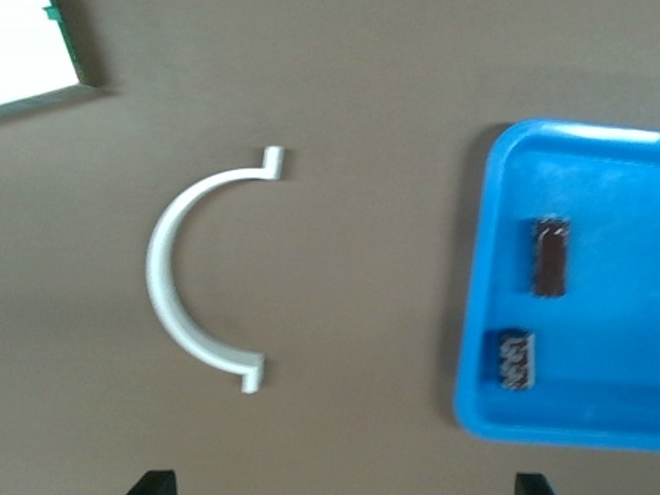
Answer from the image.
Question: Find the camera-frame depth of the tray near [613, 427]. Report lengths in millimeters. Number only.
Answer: 465

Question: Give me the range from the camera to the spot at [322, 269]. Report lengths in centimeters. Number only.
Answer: 47.7

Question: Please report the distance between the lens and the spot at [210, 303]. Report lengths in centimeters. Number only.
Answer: 48.5

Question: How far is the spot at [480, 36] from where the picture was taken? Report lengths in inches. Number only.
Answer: 17.4

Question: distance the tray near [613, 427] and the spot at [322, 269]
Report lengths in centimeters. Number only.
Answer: 28.6

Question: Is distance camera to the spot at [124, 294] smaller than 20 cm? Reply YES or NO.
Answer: NO

